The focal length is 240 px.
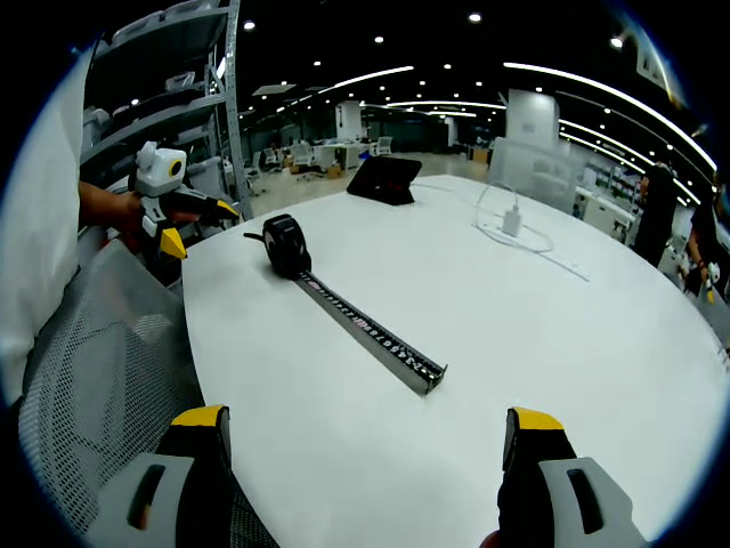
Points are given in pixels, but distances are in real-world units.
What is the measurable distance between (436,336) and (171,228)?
1.095 feet

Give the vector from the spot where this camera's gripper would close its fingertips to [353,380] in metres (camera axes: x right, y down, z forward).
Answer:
(-0.017, 0.019, 0.081)

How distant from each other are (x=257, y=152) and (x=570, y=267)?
19.458 ft

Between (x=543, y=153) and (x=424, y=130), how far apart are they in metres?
5.547

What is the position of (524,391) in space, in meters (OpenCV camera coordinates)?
(0.150, 0.096, 0.182)

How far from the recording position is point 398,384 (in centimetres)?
20.2

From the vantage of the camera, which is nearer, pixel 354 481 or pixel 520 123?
pixel 354 481

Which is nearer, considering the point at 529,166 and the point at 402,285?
the point at 402,285

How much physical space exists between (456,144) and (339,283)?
6.386 m

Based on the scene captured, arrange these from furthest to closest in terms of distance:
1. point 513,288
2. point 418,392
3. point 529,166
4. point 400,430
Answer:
point 529,166
point 513,288
point 418,392
point 400,430

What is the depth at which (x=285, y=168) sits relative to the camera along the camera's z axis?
4.676 m

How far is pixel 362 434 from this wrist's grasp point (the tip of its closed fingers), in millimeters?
64

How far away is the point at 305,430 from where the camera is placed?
167 mm

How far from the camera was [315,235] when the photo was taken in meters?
0.455

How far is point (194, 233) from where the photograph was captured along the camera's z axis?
80.6 cm

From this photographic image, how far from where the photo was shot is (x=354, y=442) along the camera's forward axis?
0.160 m

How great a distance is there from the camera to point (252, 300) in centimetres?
30.3

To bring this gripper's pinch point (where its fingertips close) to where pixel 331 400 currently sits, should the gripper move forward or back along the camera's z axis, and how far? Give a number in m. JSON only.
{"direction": "forward", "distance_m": 0.065}

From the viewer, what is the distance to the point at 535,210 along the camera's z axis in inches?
24.81

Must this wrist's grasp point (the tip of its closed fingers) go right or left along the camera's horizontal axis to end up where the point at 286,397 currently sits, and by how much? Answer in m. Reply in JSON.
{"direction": "left", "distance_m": 0.076}

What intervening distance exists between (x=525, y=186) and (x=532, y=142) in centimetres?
428.3

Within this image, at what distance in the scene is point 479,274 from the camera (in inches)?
13.25

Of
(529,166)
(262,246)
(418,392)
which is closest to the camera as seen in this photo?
(418,392)

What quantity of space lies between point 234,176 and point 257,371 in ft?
3.225

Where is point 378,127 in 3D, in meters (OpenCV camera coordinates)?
(0.257, -4.109, 5.053)

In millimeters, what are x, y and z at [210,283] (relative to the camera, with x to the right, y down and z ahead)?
(-265, -12, 345)

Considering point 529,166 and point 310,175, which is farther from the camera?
point 310,175
